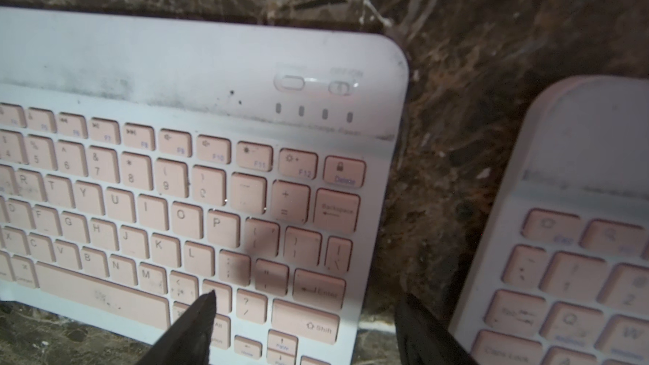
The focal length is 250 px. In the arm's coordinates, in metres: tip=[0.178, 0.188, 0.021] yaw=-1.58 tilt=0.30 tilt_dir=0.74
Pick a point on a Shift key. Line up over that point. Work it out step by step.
Shift key: pixel (298, 320)
Where the gripper would land: (308, 292)
Gap right in the picture ≈ -0.005 m
Gap up in the picture ≈ -0.014 m
Picture right, in the arm's axes = (cos(yaw), sin(yaw)) = (cos(-1.58), sin(-1.58)) = (-0.009, -1.000)
Picture up, in the arm's axes = (-sin(yaw), cos(yaw)) = (1.000, -0.009)
Move = gap right × picture right + gap up × picture up = -0.005 × (-0.009, -1.000) + (-0.014) × (1.000, -0.009) = (-0.014, 0.005) m
Goal = tip + move = (0.178, 0.188) + (-0.014, 0.005) = (0.164, 0.193) m
Distance to move = √((-0.014)² + 0.005²) = 0.015 m
Lined up to begin with (within 0.02 m)? 0.015 < 0.02, so yes
